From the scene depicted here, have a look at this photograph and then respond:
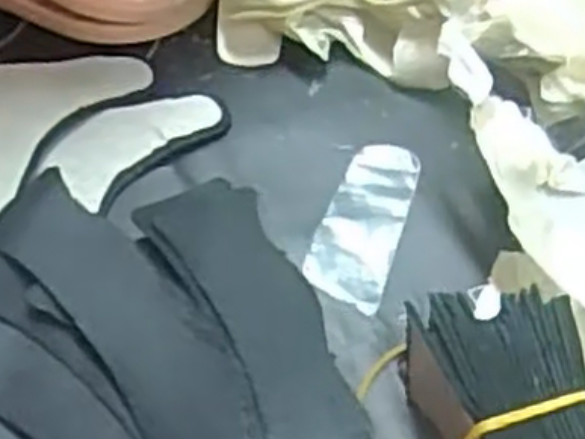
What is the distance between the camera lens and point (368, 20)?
410 millimetres

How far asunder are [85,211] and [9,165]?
0.039 meters

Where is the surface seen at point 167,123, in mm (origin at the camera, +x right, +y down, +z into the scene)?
(-44, -34, 389)

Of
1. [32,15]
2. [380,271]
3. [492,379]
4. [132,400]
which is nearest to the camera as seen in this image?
[492,379]

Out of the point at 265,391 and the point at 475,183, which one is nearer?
the point at 265,391

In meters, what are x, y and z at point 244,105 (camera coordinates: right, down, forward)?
(-0.017, -0.042, 0.399)

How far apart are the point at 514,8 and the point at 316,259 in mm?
110

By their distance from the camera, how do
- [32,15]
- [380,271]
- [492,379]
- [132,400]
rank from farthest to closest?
[32,15] → [380,271] → [132,400] → [492,379]

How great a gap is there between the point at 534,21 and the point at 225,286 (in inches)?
5.41

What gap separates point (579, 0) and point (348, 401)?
0.526ft

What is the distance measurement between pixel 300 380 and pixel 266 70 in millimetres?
144

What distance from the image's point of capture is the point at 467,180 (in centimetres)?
36.0

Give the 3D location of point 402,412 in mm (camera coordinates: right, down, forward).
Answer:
(33, 57, 314)

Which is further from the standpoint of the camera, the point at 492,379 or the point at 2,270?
the point at 2,270

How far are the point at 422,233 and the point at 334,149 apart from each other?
1.84 inches

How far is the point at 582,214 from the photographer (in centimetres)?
35.4

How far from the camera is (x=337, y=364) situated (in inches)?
12.49

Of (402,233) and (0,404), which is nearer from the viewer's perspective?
(0,404)

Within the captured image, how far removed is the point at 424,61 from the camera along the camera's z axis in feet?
1.275

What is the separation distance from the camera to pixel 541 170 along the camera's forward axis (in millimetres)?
348

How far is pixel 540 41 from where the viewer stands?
0.361m

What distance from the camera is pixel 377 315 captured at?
33.5cm

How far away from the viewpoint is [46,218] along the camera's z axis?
35.1 centimetres
